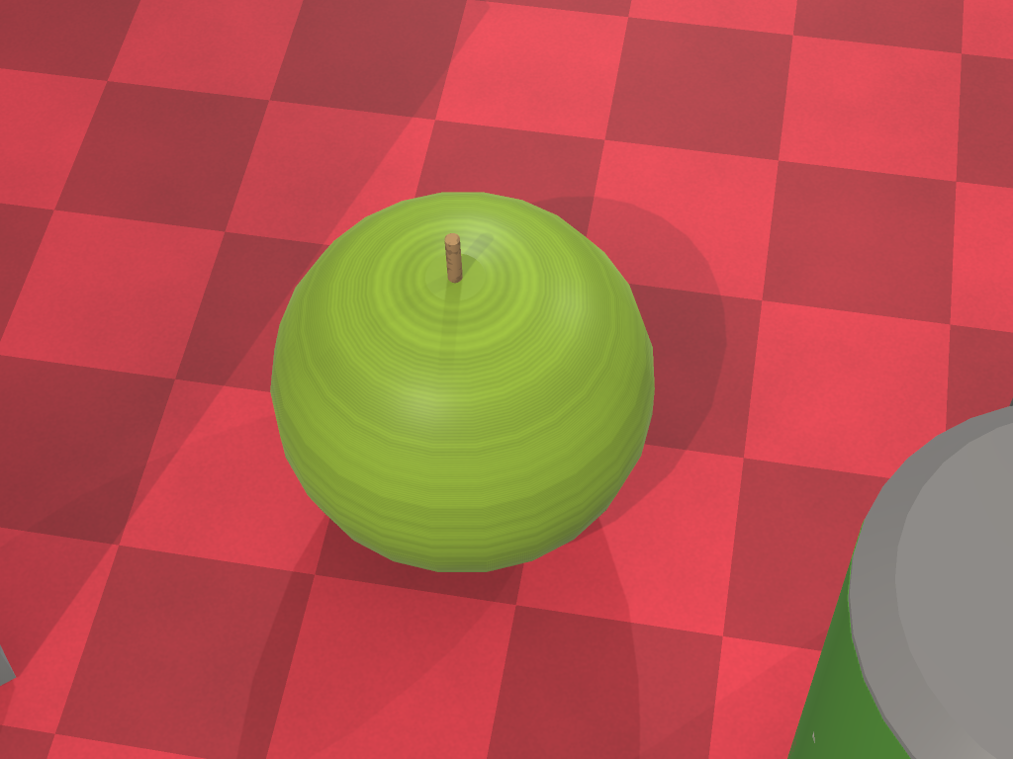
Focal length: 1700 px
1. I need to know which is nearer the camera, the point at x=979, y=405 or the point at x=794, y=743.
The point at x=794, y=743.
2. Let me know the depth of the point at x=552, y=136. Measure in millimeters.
384mm.
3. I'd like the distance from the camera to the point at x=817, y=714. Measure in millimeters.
198mm.
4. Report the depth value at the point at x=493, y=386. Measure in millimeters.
277mm.
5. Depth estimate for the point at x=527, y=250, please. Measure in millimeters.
288mm.
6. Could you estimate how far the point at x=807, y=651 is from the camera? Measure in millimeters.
314mm.
